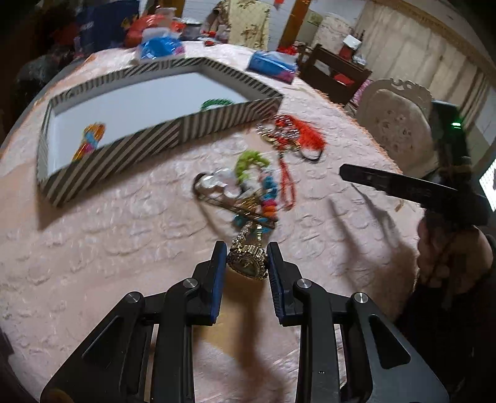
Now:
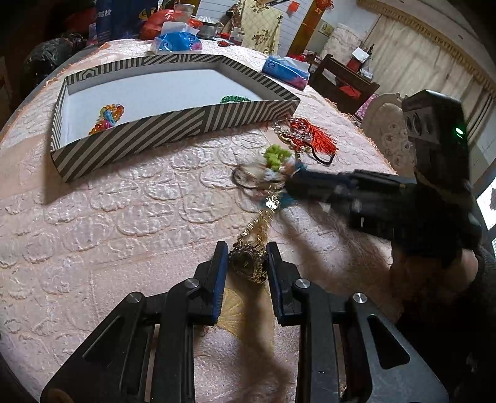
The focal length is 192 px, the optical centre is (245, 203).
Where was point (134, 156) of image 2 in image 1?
[116, 175]
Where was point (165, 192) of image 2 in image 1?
[144, 210]
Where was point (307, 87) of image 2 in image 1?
[296, 79]
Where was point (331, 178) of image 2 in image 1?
moved
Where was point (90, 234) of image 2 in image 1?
[80, 255]
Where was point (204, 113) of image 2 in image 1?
[180, 124]
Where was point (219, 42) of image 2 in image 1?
[205, 42]
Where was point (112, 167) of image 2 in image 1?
[97, 188]
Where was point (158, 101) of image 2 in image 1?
[139, 114]
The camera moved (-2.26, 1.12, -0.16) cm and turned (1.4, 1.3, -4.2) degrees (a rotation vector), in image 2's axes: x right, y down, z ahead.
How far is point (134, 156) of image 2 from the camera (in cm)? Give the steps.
Match in image 1: (116, 175)
Lens distortion: too large to triangulate
Estimated depth ~ 15.0 cm
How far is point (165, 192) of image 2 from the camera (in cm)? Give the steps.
Match in image 1: (144, 210)
Lens distortion: too large to triangulate
Estimated depth ~ 14.0 cm
